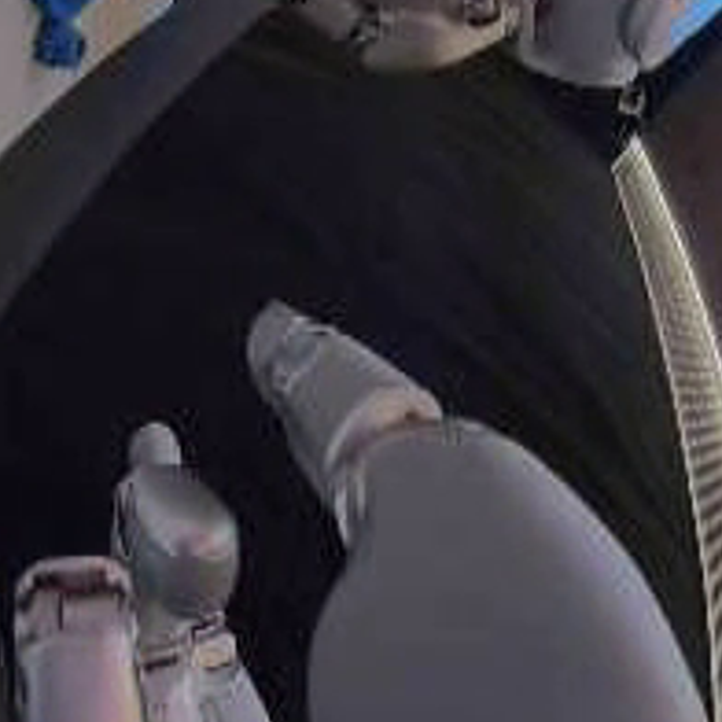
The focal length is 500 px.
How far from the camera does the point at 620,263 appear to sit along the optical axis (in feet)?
6.938

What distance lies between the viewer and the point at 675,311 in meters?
2.088

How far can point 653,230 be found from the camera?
2354 mm

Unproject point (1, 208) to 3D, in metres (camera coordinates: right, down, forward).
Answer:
(-0.203, -0.083, 0.242)

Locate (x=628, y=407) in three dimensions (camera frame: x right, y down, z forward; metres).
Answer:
(0.900, 0.086, 1.559)

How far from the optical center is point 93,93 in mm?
300

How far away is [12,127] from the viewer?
21.0 centimetres

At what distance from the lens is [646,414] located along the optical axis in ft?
5.371

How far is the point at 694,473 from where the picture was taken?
1724 mm

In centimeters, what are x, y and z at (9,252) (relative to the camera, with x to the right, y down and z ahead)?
(-21.9, -6.8, 26.8)

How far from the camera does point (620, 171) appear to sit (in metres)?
2.700

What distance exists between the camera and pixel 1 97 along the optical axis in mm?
190
